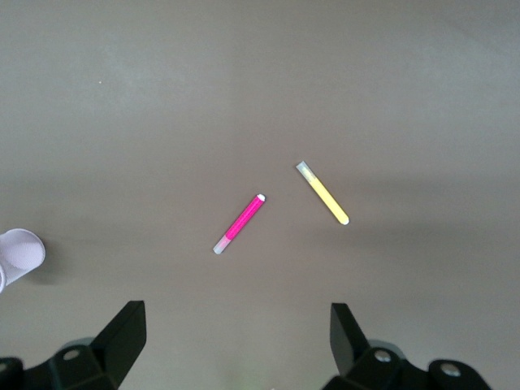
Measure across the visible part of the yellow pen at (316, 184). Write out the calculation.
Actual size: about 13.3 cm
Endpoints: (299, 163), (347, 223)
Size in pixels = sqrt((347 - 299)^2 + (223 - 163)^2) = 77 px
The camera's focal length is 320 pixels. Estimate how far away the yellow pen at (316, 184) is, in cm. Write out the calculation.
Depth = focal length * actual size / size in pixels = 320 * 13.3 / 77 = 55.3 cm
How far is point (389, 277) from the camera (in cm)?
57.1
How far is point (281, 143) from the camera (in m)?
0.520
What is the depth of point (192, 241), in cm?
56.7
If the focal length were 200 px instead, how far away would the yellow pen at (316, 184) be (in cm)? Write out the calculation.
Depth = focal length * actual size / size in pixels = 200 * 13.3 / 77 = 34.5 cm
